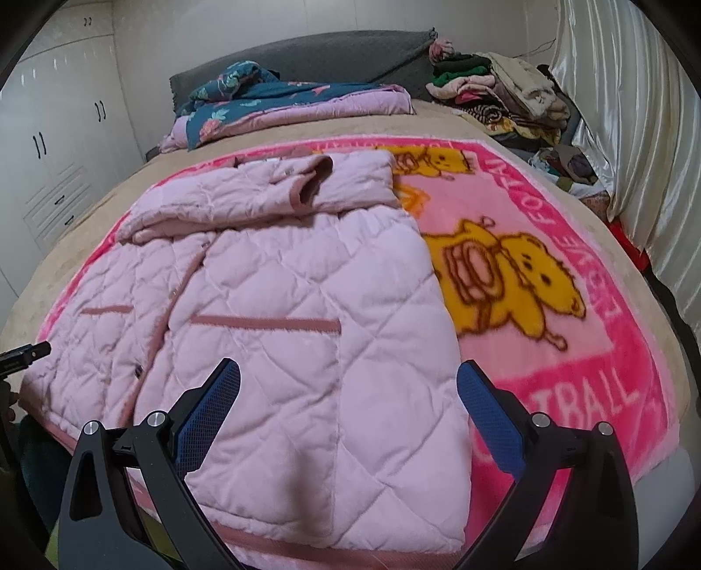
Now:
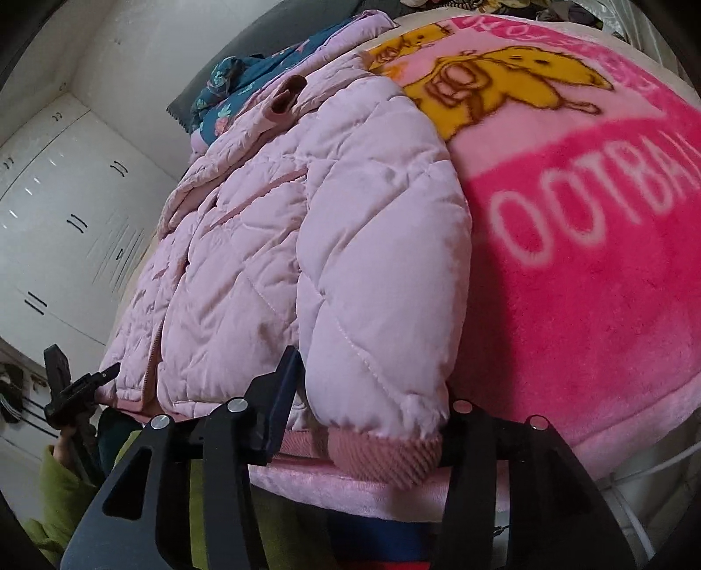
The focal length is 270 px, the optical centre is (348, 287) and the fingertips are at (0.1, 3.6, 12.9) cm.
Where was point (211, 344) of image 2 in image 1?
[234, 470]
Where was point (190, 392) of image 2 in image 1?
[198, 498]
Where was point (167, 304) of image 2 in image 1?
[139, 369]
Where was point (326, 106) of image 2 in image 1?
[357, 234]
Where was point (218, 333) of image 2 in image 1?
[245, 465]
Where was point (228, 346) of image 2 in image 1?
[262, 487]
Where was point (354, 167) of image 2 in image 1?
[393, 361]
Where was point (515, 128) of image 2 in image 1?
[506, 352]
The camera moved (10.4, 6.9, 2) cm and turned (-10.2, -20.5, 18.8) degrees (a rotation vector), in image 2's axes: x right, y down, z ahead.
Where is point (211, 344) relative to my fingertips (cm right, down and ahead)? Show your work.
In image 1: (234, 470)
Lens distortion: large, but it mostly cancels out here
Corrected for the turn = (234, 470) rotated by (10.2, 20.5, -18.8) degrees = (389, 409)
Parallax in x = 389 - 211 = 178 px
Pixels from centre = 389 - 348 = 41 px
Depth = (focal length × move right - pixels from centre × move ahead) / parallax = (270 × 10.4 - 41 × 2) / 178 = (2808 - 82) / 178 = 2726 / 178 = 15.3 cm
Right of the camera ≈ -8.7 cm
Down from the camera ≈ 3.6 cm
Offset = (right, down, depth) - fingertips = (-8.7, 3.6, 15.3) - (0.1, 3.6, 12.9) = (-8.8, 0.0, 2.4) cm
Would closing now pinch that exact spot? no
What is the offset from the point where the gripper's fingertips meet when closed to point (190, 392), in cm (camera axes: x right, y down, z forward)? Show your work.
In image 1: (198, 498)
Lens distortion: large, but it mostly cancels out here
Corrected for the turn = (198, 498) rotated by (10.2, 20.5, -18.8) degrees = (368, 433)
Parallax in x = 368 - 190 = 178 px
Pixels from centre = 368 - 348 = 20 px
Depth = (focal length × move right - pixels from centre × move ahead) / parallax = (270 × 10.4 - 20 × 2) / 178 = (2808 - 40) / 178 = 2768 / 178 = 15.6 cm
Right of the camera ≈ -11.2 cm
Down from the camera ≈ 7.4 cm
Offset = (right, down, depth) - fingertips = (-11.2, 7.4, 15.6) - (0.1, 3.6, 12.9) = (-11.3, 3.8, 2.7) cm
Would closing now pinch that exact spot? no
